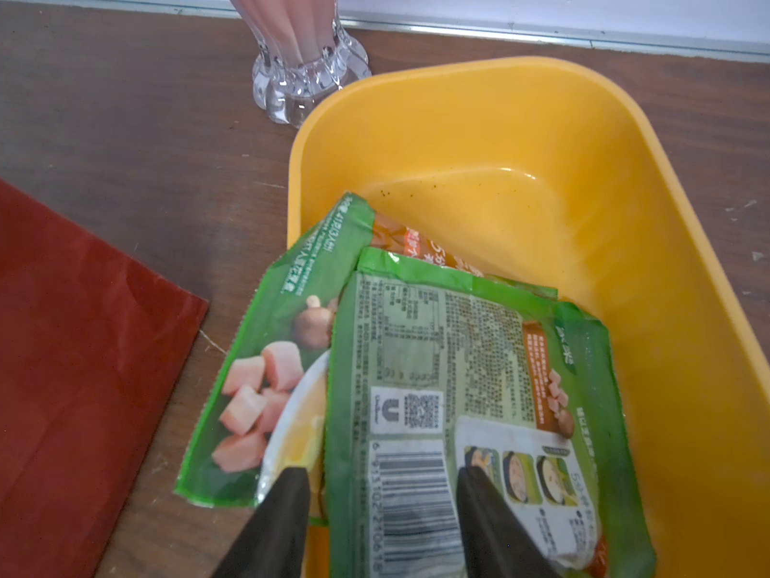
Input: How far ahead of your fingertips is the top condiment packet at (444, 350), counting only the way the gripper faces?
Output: 3.5 cm ahead.
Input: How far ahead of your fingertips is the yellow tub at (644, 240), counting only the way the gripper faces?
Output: 8.4 cm ahead.
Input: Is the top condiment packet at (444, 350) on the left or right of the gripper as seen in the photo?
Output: Looks like right.
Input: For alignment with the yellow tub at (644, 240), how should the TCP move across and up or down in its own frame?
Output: Move the gripper 12.8 cm right and 4.0 cm up.
